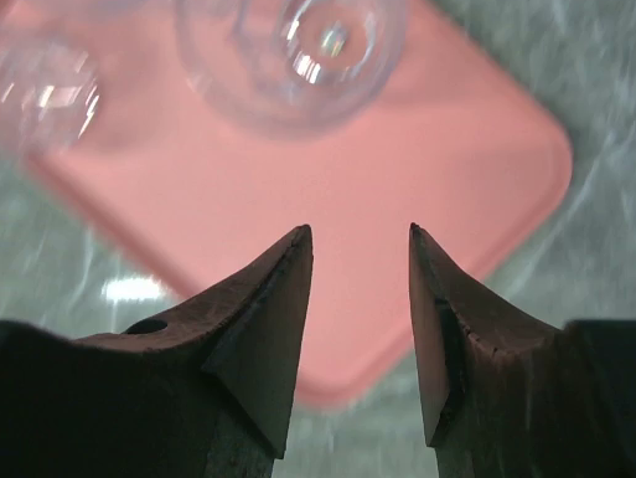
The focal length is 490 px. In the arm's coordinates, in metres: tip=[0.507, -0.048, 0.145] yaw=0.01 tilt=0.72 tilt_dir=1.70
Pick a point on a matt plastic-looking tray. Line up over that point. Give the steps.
Matt plastic-looking tray: pixel (465, 143)
Where the gripper would land: (391, 174)
Error right in the picture ≈ 0.040 m
Error up in the picture ≈ 0.018 m
Picture right, in the arm's axes = (cos(yaw), sin(yaw)) = (cos(0.01), sin(0.01)) = (1.000, 0.010)
Picture up, in the arm's axes = (-sin(yaw), cos(yaw)) = (-0.010, 1.000)
Move = error right * picture right + error up * picture up = 0.040 * (1.000, 0.010) + 0.018 * (-0.010, 1.000) = (0.040, 0.018) m
Target = tip + move = (0.507, -0.048) + (0.040, 0.018) = (0.547, -0.030) m
Distance to move = sqrt(0.040^2 + 0.018^2) = 0.044 m
Lined up before moving (within 0.02 m)? 0.044 >= 0.02, so no
